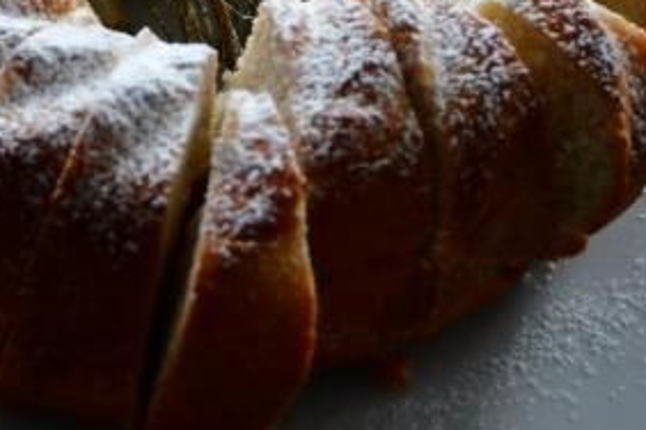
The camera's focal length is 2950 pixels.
(1) Depth estimate for the cake slice seen at (113,236), please.
[a] 41.4 centimetres [b] 63.9 centimetres [c] 26.8 centimetres
Solution: b
